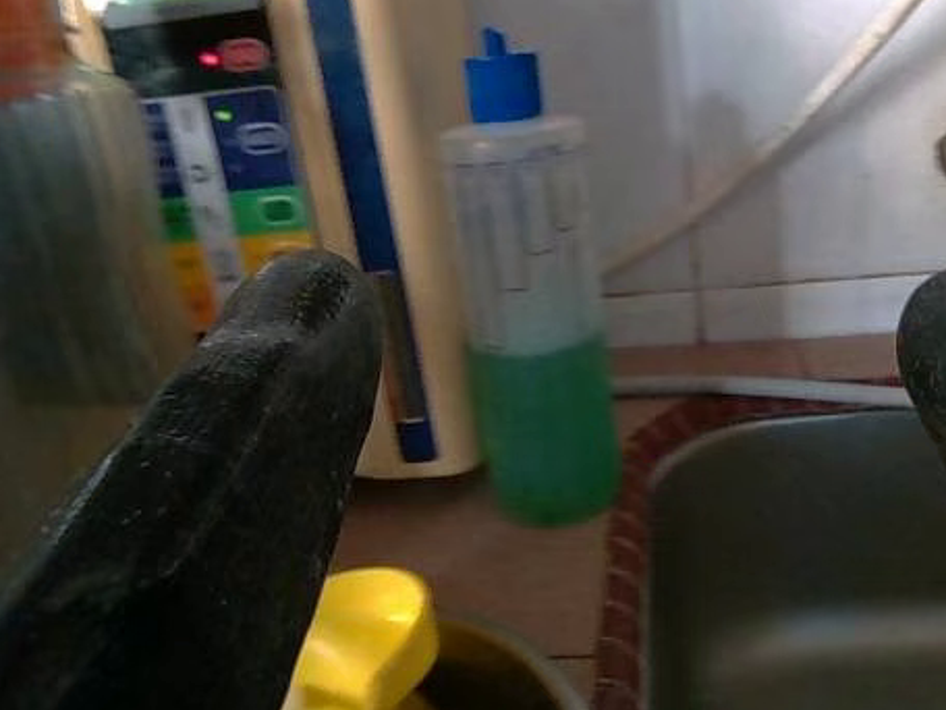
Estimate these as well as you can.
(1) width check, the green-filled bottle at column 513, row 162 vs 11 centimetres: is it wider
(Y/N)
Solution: N.
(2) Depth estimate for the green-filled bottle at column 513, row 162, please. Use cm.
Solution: 31.1 centimetres.
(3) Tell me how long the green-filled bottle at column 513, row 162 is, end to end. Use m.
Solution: 0.202 metres.
